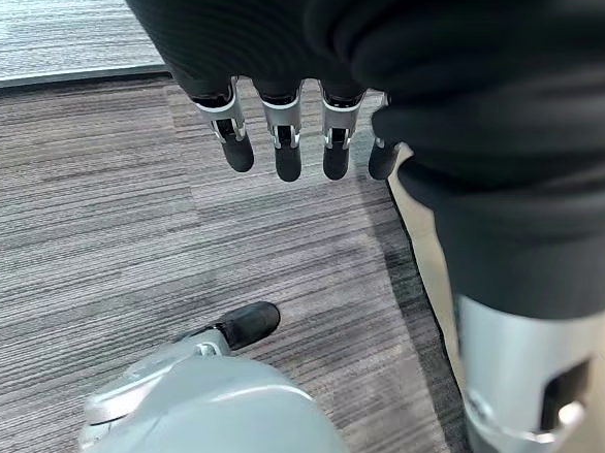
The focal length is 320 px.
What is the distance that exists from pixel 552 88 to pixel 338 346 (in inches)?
23.58

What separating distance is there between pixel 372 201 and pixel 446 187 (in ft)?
2.169

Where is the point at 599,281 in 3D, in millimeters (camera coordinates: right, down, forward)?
(50, 9, 53)

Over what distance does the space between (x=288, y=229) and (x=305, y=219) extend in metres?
0.041

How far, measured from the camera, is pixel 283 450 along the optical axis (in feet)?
0.471

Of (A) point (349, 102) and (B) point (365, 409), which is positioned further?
(B) point (365, 409)

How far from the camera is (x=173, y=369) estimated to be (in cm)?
22.6

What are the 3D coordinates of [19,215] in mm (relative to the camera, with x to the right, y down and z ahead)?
(-465, -18, 541)

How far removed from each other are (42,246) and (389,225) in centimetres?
63.7

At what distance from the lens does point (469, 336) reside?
0.071 meters

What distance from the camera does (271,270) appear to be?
1.979ft

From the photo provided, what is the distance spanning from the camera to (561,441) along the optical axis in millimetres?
70

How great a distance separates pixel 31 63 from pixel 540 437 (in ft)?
2.601

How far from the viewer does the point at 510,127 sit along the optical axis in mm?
46

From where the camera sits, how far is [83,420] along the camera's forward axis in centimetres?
48.5

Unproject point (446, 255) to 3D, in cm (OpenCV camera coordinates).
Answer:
(3.1, 0.6, 6.9)

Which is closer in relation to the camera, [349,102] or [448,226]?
[448,226]

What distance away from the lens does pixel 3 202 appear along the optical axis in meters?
0.539

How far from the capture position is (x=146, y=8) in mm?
71

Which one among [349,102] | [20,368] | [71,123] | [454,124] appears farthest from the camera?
[71,123]

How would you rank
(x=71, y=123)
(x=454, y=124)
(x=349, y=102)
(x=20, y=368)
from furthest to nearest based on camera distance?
1. (x=71, y=123)
2. (x=20, y=368)
3. (x=349, y=102)
4. (x=454, y=124)

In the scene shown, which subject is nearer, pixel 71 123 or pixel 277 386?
pixel 277 386

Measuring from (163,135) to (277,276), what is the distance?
34.1 centimetres
